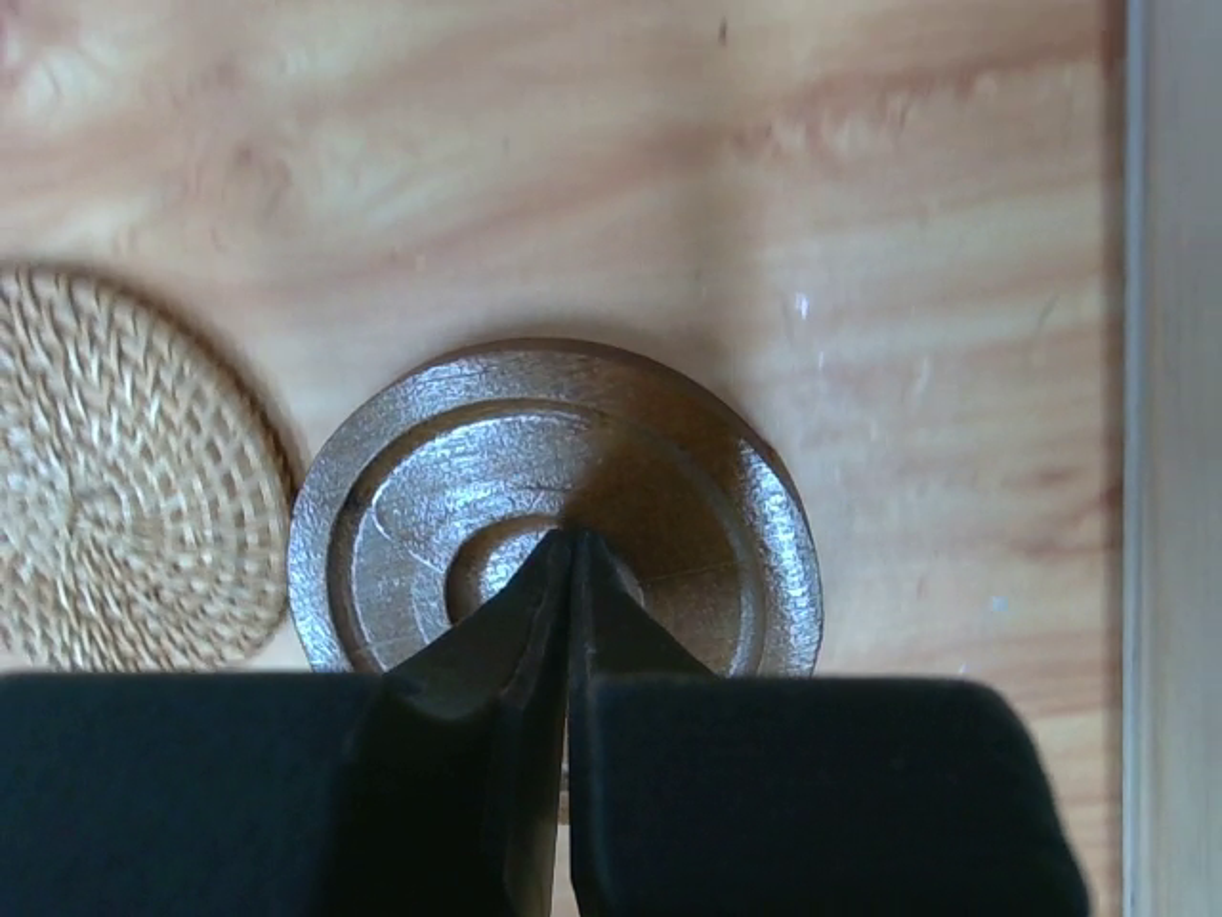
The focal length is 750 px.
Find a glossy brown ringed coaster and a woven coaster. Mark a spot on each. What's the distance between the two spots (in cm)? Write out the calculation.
Glossy brown ringed coaster: pixel (510, 440), depth: about 14.4 cm
Woven coaster: pixel (142, 467), depth: about 16.2 cm
Difference across the image: about 8.4 cm
Depth difference = 16.2 - 14.4 = 1.8 cm
Total distance = sqrt(difference across the image^2 + depth difference^2) = sqrt(8.4^2 + 1.8^2) = 8.6 cm
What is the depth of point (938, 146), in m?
0.124
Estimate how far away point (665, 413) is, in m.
0.140
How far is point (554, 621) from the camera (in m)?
0.098
